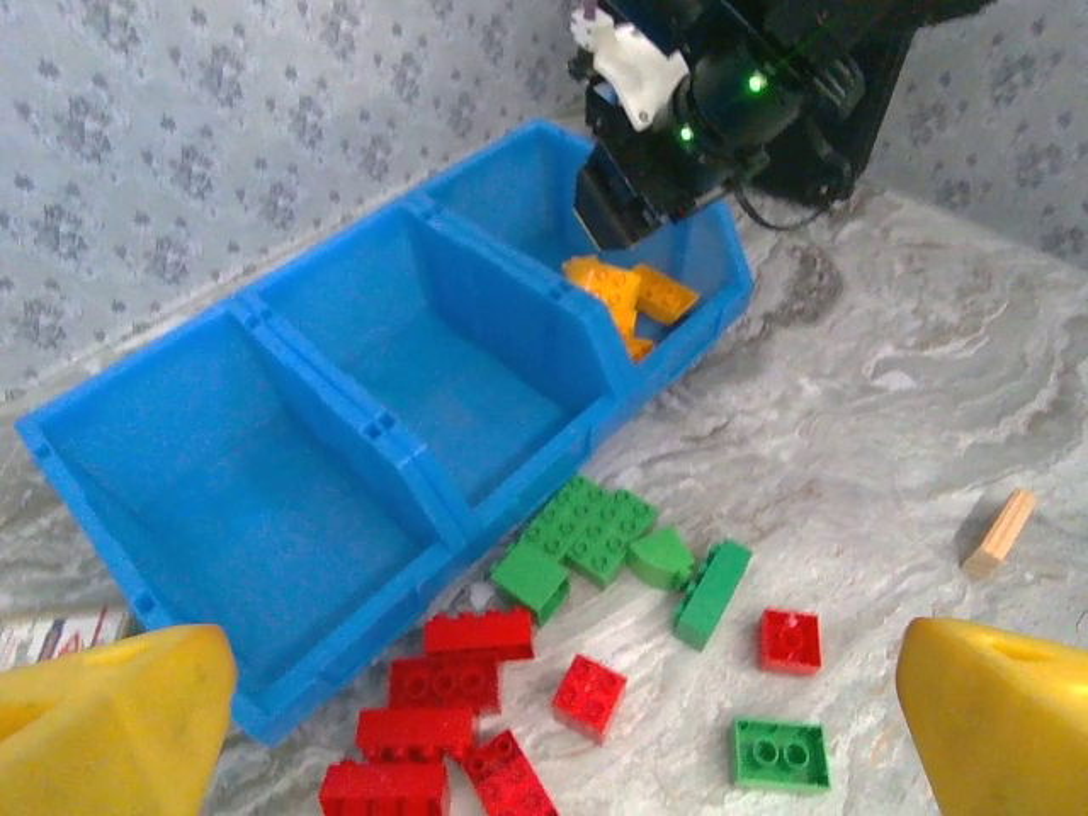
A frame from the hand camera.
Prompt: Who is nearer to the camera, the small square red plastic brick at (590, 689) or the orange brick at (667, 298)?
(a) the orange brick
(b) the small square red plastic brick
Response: b

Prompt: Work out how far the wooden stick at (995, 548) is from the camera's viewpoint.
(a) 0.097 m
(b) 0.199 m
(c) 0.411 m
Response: c

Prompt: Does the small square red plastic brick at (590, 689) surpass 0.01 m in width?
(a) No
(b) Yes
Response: b

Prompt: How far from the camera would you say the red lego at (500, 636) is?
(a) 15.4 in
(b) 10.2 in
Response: a

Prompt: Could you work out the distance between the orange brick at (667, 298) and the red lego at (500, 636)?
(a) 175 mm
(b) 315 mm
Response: b

